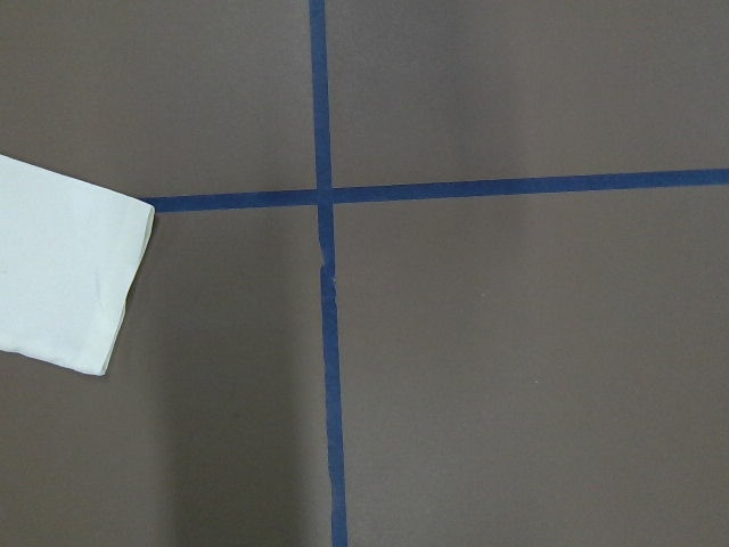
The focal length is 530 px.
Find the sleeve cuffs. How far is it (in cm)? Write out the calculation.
Location: (63, 274)
Opposite edges: (24, 355), (80, 181)
Apparent size = sqrt((80 - 24)^2 + (355 - 181)^2) = 183 px
Actual size: about 12.0 cm
Depth = focal length * actual size / apparent size = 530 * 12.0 / 183 = 34.8 cm
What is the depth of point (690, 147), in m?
0.340
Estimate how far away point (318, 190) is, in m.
0.342
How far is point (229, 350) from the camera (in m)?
0.343
